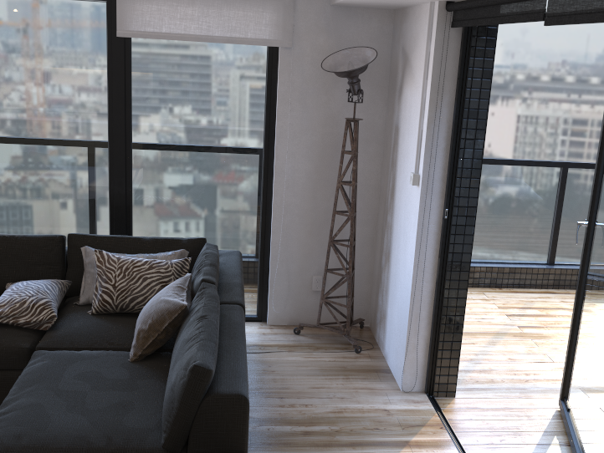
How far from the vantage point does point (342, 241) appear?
4.64 meters

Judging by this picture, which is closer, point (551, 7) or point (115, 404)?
point (551, 7)

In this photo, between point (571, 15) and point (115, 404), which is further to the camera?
point (115, 404)

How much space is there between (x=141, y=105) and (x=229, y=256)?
1.10m

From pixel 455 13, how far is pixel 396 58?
0.91 meters

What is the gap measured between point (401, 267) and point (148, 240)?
1.45m

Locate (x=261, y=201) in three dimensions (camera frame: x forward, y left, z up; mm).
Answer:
(4810, 261, 164)

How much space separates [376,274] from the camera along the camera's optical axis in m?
4.82

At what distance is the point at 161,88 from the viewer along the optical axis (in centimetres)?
459

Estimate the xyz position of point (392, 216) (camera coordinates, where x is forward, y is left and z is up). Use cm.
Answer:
(440, -54, 6)

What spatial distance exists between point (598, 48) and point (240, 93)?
3791cm

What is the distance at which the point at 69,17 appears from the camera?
4448 mm

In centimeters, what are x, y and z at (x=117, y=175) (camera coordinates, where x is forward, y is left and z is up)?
(466, 114, 31)

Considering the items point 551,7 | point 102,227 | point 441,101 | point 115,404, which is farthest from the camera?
point 102,227

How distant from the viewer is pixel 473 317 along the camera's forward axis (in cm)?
538

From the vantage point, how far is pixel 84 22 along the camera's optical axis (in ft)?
14.6

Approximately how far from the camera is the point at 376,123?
4.68m

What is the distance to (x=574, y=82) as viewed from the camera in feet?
127

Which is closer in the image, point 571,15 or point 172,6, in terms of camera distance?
point 571,15

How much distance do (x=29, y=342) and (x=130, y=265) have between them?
633 mm

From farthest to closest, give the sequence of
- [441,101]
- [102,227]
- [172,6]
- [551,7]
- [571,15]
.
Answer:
[102,227]
[172,6]
[441,101]
[551,7]
[571,15]

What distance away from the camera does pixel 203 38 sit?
175 inches

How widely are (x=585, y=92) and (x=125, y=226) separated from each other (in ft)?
126
